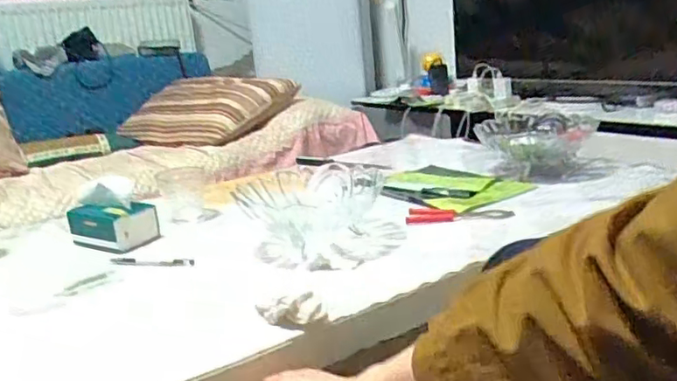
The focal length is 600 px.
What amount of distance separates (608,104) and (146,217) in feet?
4.37

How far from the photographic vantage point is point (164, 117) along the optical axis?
227.1 centimetres

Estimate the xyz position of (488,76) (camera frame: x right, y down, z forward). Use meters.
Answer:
(0.525, -0.400, 2.089)

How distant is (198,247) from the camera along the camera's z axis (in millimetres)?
942

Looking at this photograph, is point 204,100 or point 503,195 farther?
point 204,100

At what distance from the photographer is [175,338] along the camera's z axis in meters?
0.83

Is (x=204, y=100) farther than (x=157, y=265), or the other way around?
(x=204, y=100)

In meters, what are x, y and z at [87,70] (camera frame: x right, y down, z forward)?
(-1.100, -0.526, 2.610)

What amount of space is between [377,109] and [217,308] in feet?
6.22

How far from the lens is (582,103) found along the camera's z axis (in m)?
1.77

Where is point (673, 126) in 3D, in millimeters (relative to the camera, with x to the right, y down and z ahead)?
(851, -163, 1516)

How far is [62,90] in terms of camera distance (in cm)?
260.1

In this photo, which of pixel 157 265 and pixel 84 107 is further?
pixel 84 107

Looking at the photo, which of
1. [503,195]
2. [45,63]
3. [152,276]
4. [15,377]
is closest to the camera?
[15,377]

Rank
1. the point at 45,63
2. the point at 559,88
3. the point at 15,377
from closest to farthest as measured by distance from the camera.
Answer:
the point at 15,377 → the point at 559,88 → the point at 45,63

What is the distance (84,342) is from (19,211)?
89.1cm

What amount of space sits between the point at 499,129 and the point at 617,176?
244 mm

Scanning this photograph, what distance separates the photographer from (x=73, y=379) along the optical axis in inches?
30.63

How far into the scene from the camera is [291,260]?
2.722 feet

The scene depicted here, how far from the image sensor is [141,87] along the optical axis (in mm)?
2737

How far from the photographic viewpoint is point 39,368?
0.76 m

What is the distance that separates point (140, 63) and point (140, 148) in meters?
0.79

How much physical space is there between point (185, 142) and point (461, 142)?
0.98 m
